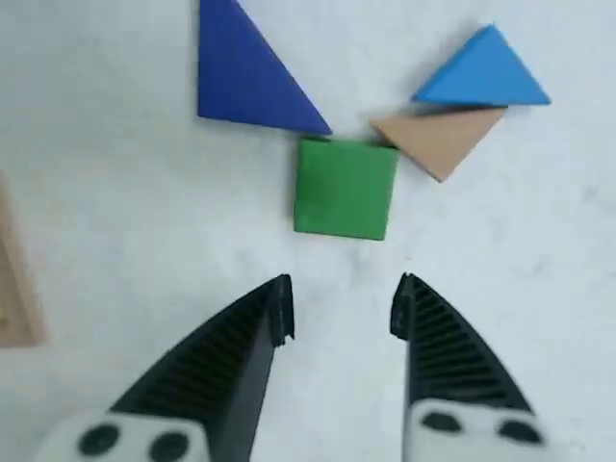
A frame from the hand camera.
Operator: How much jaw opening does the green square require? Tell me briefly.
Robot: 3.5 cm
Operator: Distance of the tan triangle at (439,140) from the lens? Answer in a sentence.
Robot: It's roughly 15.0 cm from the lens.
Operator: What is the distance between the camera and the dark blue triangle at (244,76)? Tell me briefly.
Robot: 14.5 cm from the camera.
